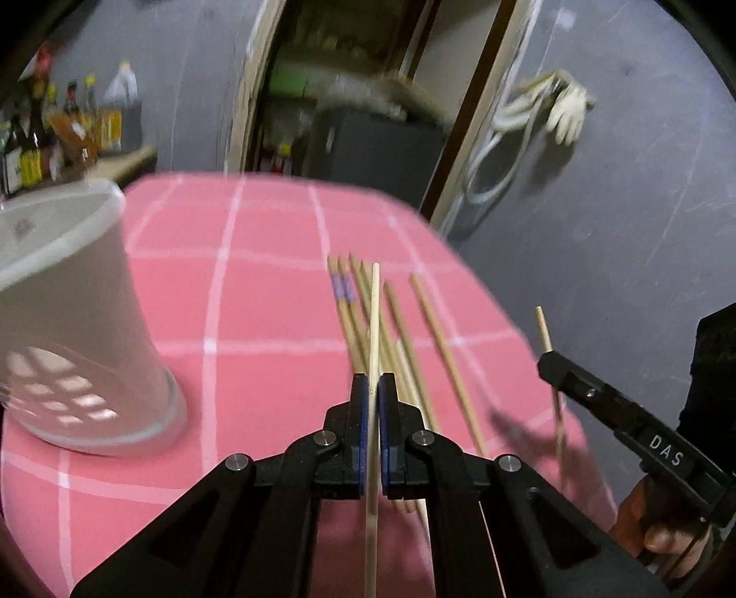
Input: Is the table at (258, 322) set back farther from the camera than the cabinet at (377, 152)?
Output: no
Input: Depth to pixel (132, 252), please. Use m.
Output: 0.19 m
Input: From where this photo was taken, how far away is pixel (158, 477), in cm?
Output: 10 cm
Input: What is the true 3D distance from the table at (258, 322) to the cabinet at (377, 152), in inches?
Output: 43 in
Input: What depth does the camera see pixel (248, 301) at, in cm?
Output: 21 cm
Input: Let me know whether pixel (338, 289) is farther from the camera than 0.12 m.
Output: yes
